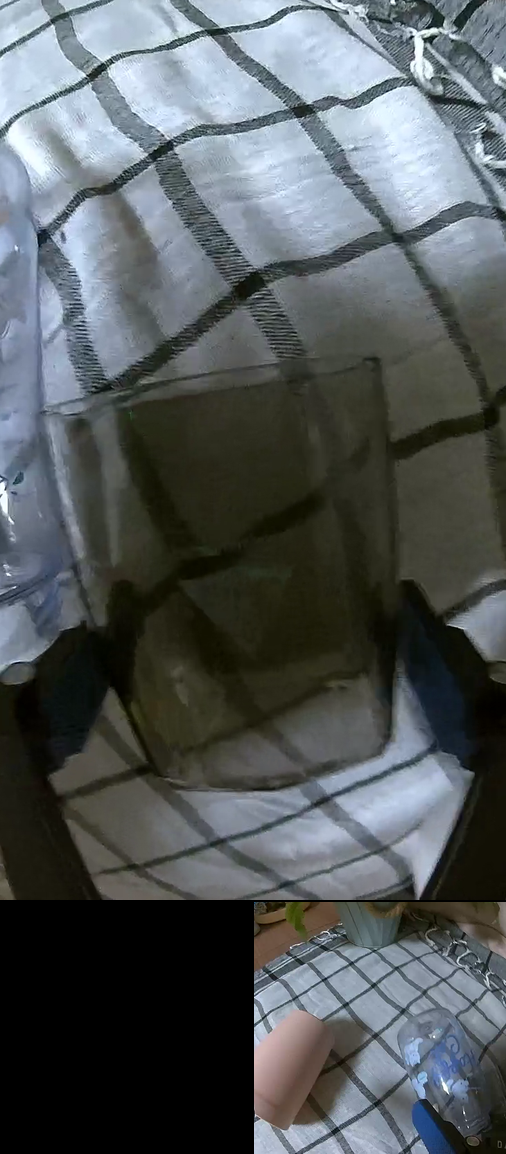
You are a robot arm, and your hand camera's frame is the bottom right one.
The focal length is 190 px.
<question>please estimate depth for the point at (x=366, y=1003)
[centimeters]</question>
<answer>Maybe 25.8 centimeters.</answer>
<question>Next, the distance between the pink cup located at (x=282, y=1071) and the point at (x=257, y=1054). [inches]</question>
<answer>Just about 1.2 inches.</answer>
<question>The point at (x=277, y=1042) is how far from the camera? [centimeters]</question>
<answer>The depth is 15.2 centimeters.</answer>
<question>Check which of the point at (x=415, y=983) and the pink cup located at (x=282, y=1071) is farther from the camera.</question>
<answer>Farther: the point at (x=415, y=983)</answer>
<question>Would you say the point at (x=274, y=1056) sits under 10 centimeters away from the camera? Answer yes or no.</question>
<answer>no</answer>
